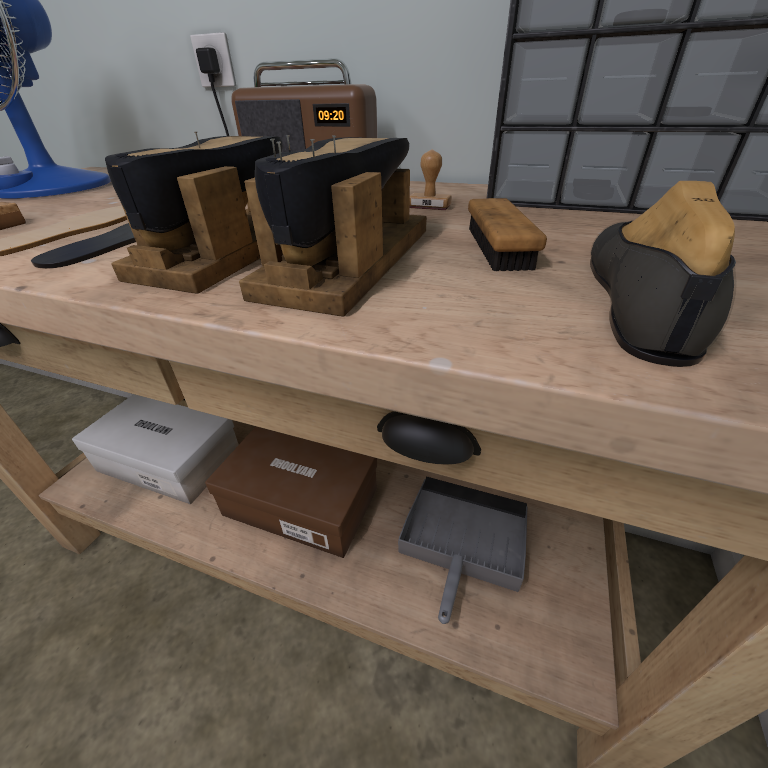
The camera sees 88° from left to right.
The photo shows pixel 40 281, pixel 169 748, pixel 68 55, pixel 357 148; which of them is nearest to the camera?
pixel 357 148

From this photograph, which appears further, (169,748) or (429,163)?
(169,748)

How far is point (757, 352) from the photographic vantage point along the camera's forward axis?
10.70 inches

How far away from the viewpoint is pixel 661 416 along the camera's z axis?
9.11 inches

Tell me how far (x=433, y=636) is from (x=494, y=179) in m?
0.769

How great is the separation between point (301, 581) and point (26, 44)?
3.615 ft

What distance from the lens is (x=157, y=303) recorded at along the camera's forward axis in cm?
35.7

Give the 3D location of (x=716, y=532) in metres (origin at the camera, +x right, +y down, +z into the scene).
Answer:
(0.277, 0.124, 0.332)

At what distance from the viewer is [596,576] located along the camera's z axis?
0.787 metres

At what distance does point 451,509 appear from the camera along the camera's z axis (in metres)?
0.913

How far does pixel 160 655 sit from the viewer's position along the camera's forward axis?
911 millimetres

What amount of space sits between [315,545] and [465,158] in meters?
0.829

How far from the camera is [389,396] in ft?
0.976

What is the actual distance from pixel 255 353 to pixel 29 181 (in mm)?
781

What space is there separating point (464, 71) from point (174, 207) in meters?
0.594

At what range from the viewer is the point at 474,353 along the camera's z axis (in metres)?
0.279

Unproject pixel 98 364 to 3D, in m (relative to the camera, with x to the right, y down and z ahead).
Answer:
(-0.375, -0.026, 0.523)

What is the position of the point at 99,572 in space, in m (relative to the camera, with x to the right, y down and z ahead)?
(-0.766, 0.508, 1.072)

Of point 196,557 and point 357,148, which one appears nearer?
point 357,148

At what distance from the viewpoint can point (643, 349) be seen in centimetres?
26.7

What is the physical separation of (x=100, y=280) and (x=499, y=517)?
83.8 cm

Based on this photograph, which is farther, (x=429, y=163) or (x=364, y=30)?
(x=364, y=30)

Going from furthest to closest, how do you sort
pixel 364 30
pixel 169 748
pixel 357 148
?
pixel 169 748 > pixel 364 30 > pixel 357 148
